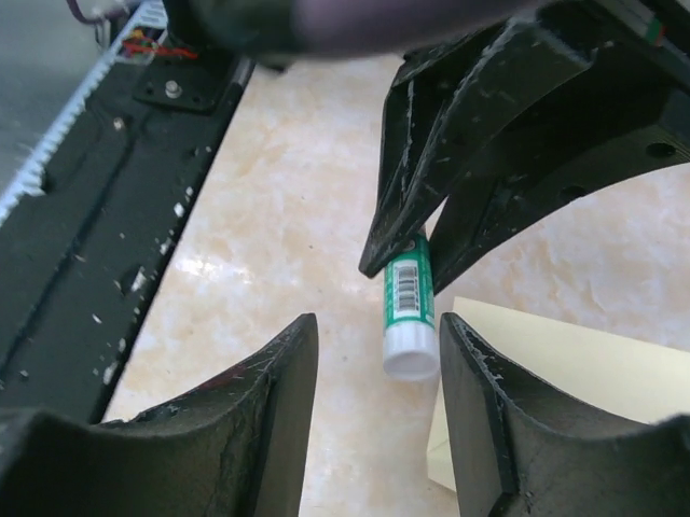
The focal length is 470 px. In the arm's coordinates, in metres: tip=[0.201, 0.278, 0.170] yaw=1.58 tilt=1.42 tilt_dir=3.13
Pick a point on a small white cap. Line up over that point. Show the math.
Small white cap: pixel (412, 344)
Where the gripper would land: (375, 343)
Gap right in the picture ≈ 0.012 m
Gap up in the picture ≈ -0.002 m
Picture right, in the arm's axes = (cos(yaw), sin(yaw)) = (cos(1.58), sin(1.58)) = (-0.009, 1.000)
Picture up, in the arm's axes = (-sin(yaw), cos(yaw)) = (-1.000, -0.009)
Move = gap right * picture right + gap up * picture up = 0.012 * (-0.009, 1.000) + (-0.002) * (-1.000, -0.009) = (0.002, 0.012) m
Goal = tip + move = (0.201, 0.278) + (0.002, 0.012) = (0.203, 0.290) m
Length of the move = sqrt(0.002^2 + 0.012^2) = 0.012 m
Lined up to begin with (within 0.02 m)? 0.012 < 0.02, so yes
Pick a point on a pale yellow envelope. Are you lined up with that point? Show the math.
Pale yellow envelope: pixel (647, 381)
Where the gripper would land: (375, 343)
Gap right in the picture ≈ 0.198 m
Gap up in the picture ≈ 0.034 m (measured parallel to the ground, though from here the point appears below the landing spot)
Picture right, in the arm's axes = (cos(yaw), sin(yaw)) = (cos(1.58), sin(1.58)) = (-0.009, 1.000)
Picture up, in the arm's axes = (-sin(yaw), cos(yaw)) = (-1.000, -0.009)
Move = gap right * picture right + gap up * picture up = 0.198 * (-0.009, 1.000) + 0.034 * (-1.000, -0.009) = (-0.036, 0.198) m
Goal = tip + move = (0.201, 0.278) + (-0.036, 0.198) = (0.165, 0.476) m
Length of the move = sqrt((-0.036)^2 + 0.198^2) = 0.201 m
Lined up (within 0.02 m)? 0.201 >= 0.02, so no
